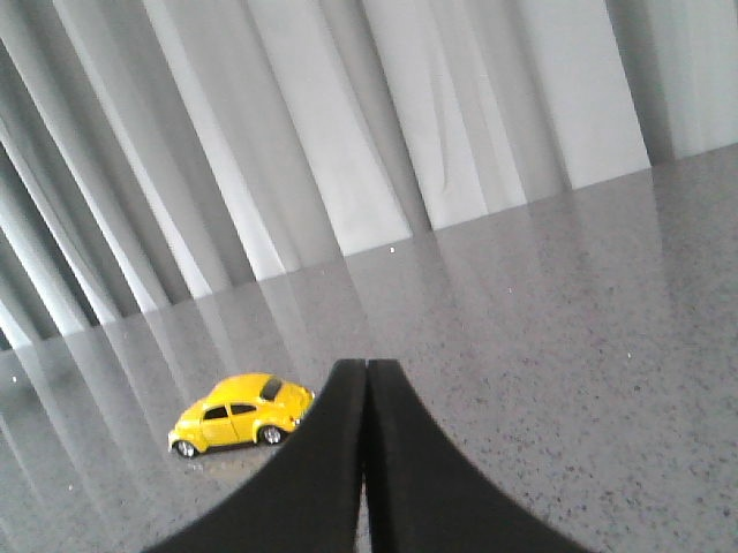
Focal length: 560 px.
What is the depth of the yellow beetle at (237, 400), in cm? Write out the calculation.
Actual size ≈ 4.7 cm
Endpoints: (234, 377), (244, 441)
Size in pixels = sqrt((244 - 234)^2 + (441 - 377)^2) = 65 px
Depth = focal length * actual size / size in pixels = 560 * 4.7 / 65 = 40.5 cm
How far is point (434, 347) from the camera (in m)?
0.428
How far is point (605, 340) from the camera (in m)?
0.362
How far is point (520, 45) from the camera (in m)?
0.654
